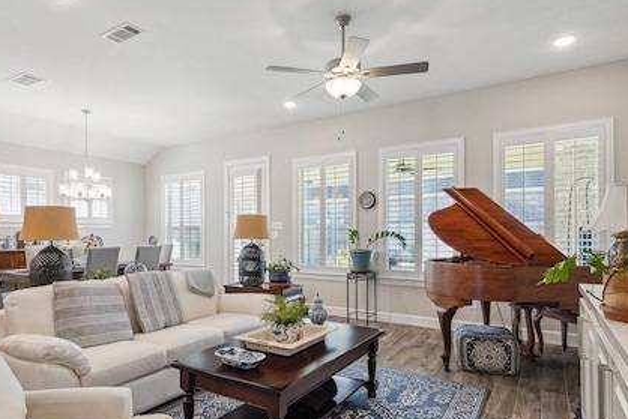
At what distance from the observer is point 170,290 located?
3.43 m

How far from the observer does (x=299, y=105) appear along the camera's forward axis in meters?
5.61

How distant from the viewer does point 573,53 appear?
13.9 ft

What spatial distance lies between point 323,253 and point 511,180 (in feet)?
8.50

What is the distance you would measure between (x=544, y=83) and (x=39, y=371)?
5.38 meters

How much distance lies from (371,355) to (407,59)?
288 centimetres

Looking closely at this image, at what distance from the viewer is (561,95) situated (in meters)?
4.71

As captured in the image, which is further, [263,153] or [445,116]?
[263,153]

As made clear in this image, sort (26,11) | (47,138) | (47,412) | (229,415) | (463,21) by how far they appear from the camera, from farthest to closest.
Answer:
(47,138)
(463,21)
(26,11)
(229,415)
(47,412)

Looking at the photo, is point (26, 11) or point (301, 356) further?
point (26, 11)

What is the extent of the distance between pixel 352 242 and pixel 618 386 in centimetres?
433

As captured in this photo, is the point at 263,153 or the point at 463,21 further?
the point at 263,153

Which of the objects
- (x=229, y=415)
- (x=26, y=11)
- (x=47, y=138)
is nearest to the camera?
(x=229, y=415)

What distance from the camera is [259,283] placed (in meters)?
4.49

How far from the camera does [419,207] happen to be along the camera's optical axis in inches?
210

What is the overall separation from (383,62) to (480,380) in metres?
3.08

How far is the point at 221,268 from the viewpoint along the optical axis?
702 centimetres

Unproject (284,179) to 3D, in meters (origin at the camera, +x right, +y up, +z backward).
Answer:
(-0.50, 0.46, -6.44)

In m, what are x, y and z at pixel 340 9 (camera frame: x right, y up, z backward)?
(0.18, 1.52, -3.21)

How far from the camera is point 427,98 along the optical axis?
539 cm

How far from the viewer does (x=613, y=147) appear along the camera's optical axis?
14.6 ft

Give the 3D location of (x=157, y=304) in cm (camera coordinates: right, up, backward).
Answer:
(-134, -81, -325)

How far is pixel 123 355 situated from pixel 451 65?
4.06 m
